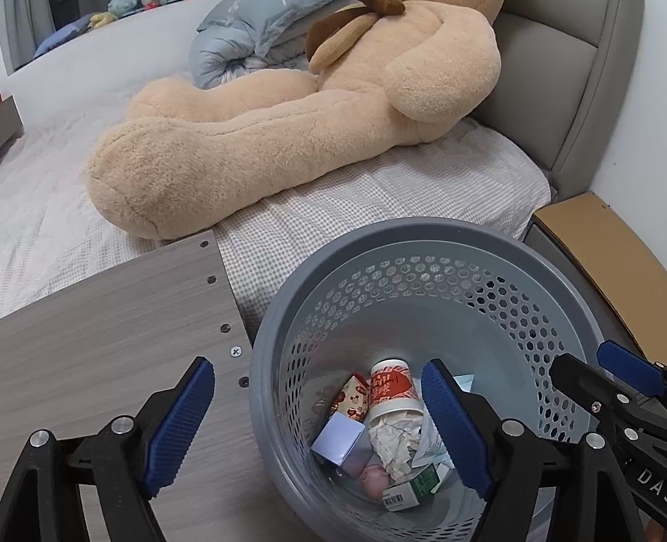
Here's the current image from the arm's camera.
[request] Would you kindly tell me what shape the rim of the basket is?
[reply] The rim of the basket is round.
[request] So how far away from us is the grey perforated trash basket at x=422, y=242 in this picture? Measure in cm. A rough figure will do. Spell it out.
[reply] twenty-seven centimetres
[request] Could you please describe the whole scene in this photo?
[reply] A grey perforated basket holding small boxes, a paper cup and crumpled tissue stands in front of a bed. A large tan plush toy lies on the bed's checked sheet, near a light blue bundle of bedding. Black gripper fingers with blue pads reach in from the lower edge of the photo.
